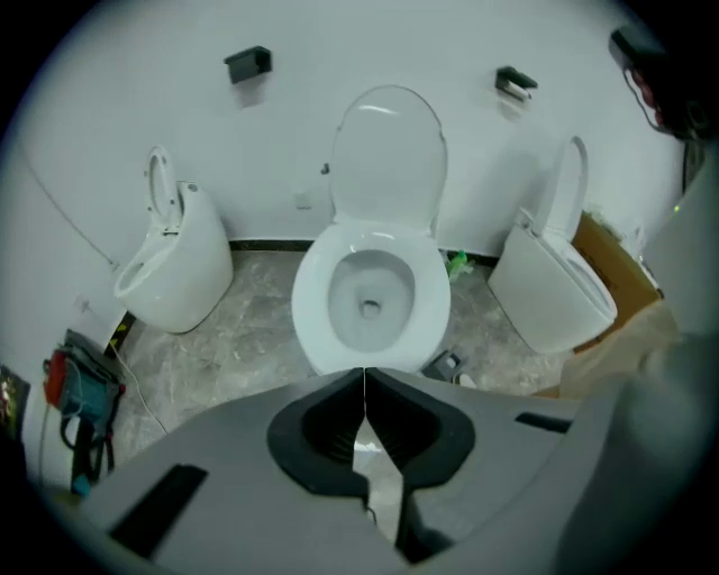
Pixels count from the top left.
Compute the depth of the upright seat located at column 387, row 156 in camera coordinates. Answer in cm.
43
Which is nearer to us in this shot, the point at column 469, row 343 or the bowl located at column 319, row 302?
bowl located at column 319, row 302
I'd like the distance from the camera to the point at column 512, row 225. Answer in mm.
842
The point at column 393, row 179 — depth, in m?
0.46
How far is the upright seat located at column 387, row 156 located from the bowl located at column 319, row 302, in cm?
45
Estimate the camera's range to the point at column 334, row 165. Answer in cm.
46
